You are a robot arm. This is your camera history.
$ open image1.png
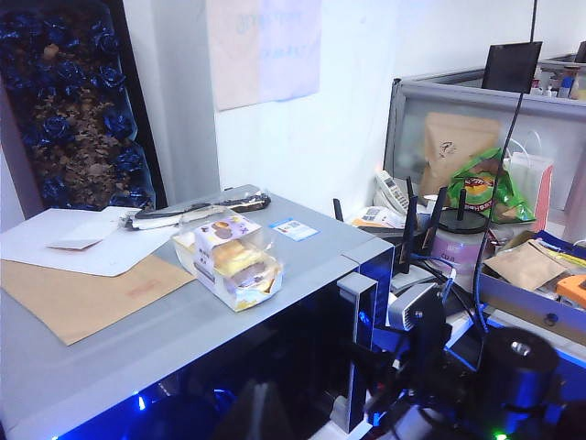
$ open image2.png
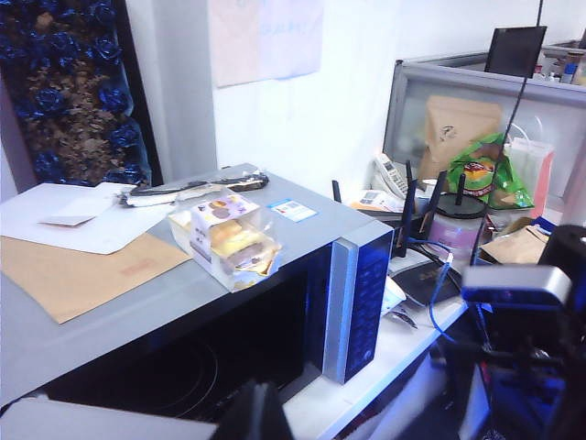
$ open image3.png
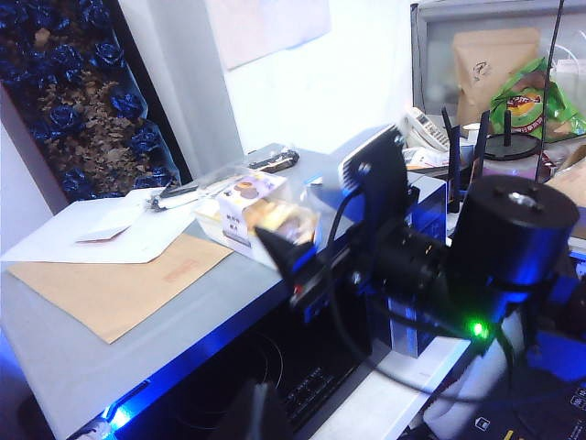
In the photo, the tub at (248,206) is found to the left of the gripper.
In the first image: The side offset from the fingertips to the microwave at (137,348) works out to 5 in to the left.
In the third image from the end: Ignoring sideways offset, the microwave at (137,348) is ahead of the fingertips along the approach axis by 8 in.
